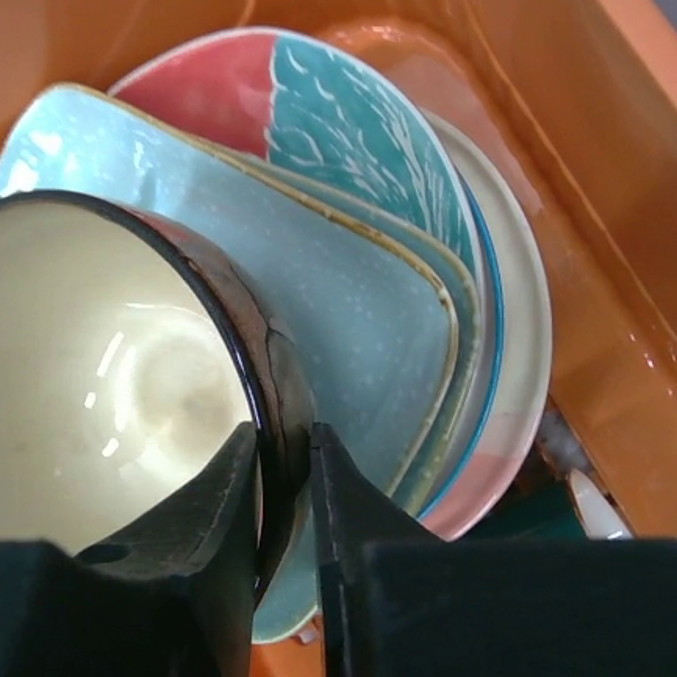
Depth estimate for the orange plastic bin at x=671, y=230, please. Use mm. Tell me briefly.
Answer:
Its depth is about 168 mm.
Sideways, where's the orange plastic bin at x=671, y=230 compared to the fingertips? Use mm. Tell me briefly.
Answer:
Looks like 106 mm to the right.
